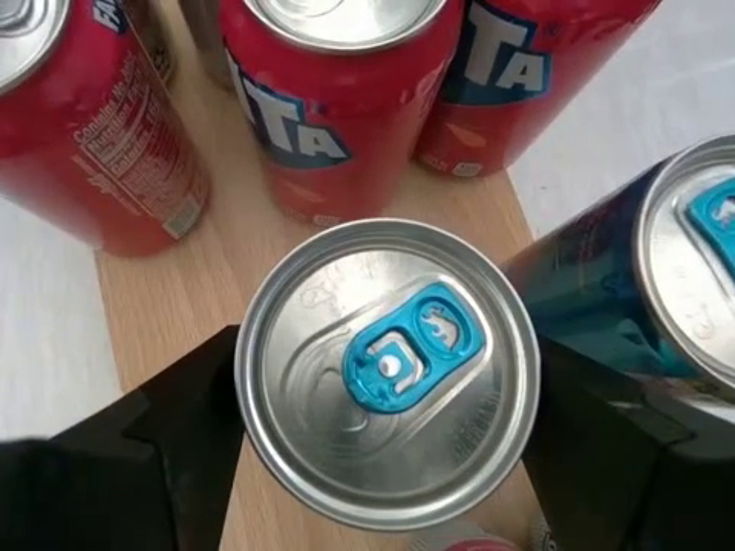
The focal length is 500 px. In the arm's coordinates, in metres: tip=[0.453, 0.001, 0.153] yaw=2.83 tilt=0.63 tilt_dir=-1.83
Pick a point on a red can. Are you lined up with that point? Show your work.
Red can: pixel (536, 43)
Going straight down, the gripper lands at: (374, 360)
Gap right in the picture ≈ 0.046 m
Gap up in the picture ≈ 0.085 m
Picture right, in the arm's axes = (cos(yaw), sin(yaw)) = (cos(2.83), sin(2.83)) = (-0.952, 0.307)
Picture up, in the arm's axes = (-sin(yaw), cos(yaw)) = (-0.307, -0.952)
Move = gap right × picture right + gap up × picture up = 0.046 × (-0.952, 0.307) + 0.085 × (-0.307, -0.952) = (-0.070, -0.067) m
Target = tip + move = (0.453, 0.001) + (-0.070, -0.067) = (0.383, -0.066) m
Distance to move = √((-0.070)² + (-0.067)²) = 0.097 m
Lined up (within 0.02 m)? 0.097 ≥ 0.02, so no
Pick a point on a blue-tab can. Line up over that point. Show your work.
Blue-tab can: pixel (665, 285)
Going straight down, the gripper lands at: (374, 360)
Gap right in the picture ≈ 0.049 m
Gap up in the picture ≈ 0.010 m
Picture right, in the arm's axes = (cos(yaw), sin(yaw)) = (cos(2.83), sin(2.83)) = (-0.952, 0.307)
Picture up, in the arm's axes = (-sin(yaw), cos(yaw)) = (-0.307, -0.952)
Move = gap right × picture right + gap up × picture up = 0.049 × (-0.952, 0.307) + 0.010 × (-0.307, -0.952) = (-0.050, 0.006) m
Target = tip + move = (0.453, 0.001) + (-0.050, 0.006) = (0.403, 0.007) m
Distance to move = √((-0.050)² + 0.006²) = 0.050 m
Lined up before moving (within 0.02 m)? 0.050 ≥ 0.02, so no
